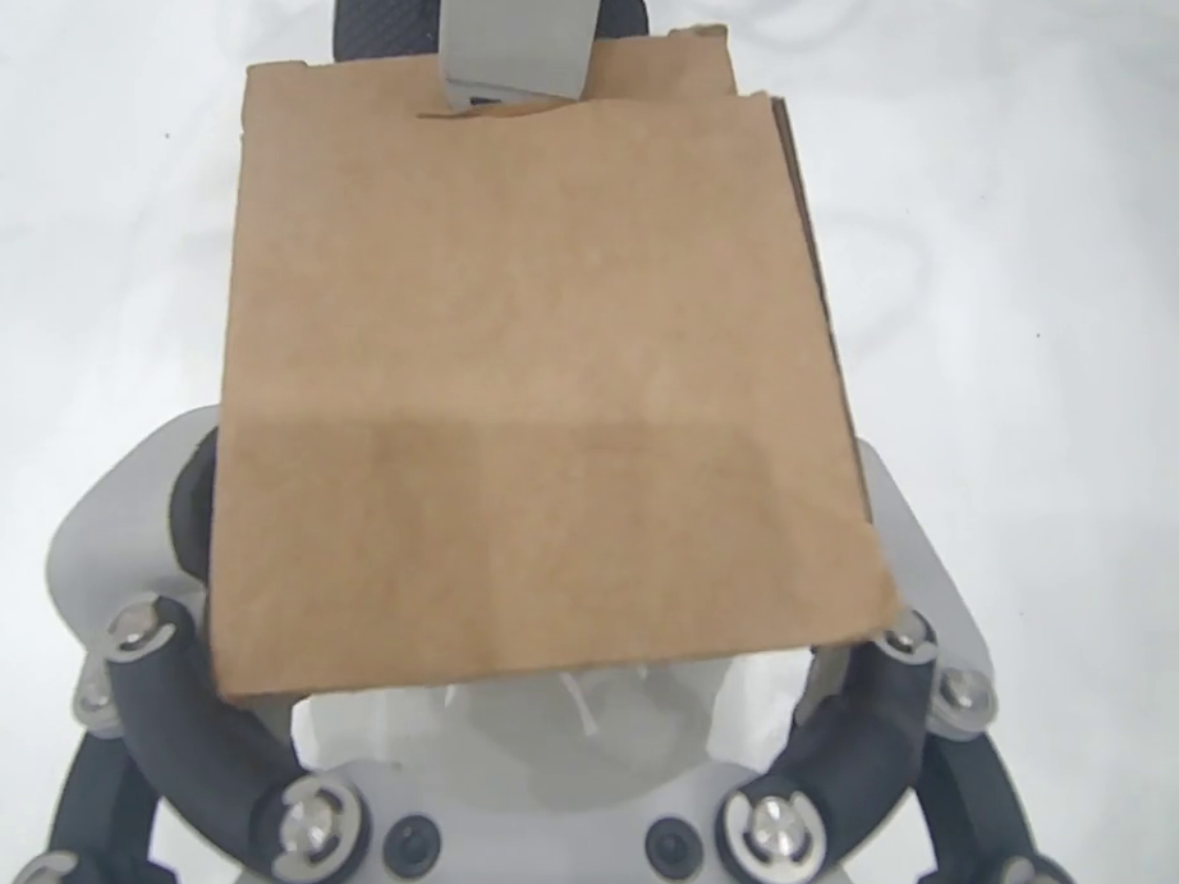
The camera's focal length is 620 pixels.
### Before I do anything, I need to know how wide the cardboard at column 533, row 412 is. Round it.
0.08 m

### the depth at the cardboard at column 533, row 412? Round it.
0.07 m

